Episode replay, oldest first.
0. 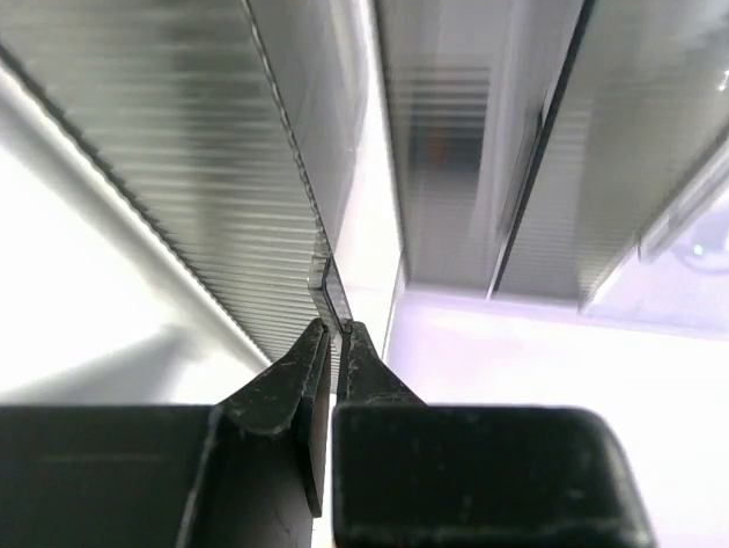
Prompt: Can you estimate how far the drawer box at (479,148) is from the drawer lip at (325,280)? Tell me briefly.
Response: ~0.078 m

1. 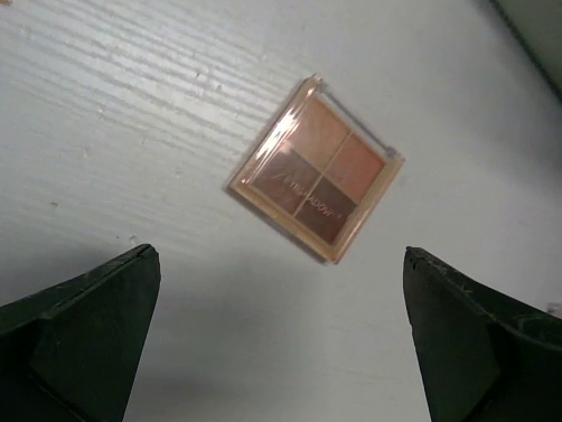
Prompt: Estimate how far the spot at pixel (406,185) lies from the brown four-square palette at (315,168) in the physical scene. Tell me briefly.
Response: About 0.061 m, straight-line.

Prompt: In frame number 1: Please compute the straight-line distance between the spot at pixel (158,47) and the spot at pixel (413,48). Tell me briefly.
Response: I'd say 0.135 m.

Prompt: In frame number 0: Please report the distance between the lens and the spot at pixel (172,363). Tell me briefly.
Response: Looks like 0.146 m.

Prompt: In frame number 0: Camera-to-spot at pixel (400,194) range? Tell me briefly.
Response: It's 0.197 m away.

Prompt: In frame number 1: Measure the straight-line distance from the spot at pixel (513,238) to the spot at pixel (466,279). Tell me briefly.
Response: Around 0.201 m.

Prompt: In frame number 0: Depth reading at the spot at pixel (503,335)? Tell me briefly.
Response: Around 0.737 m.

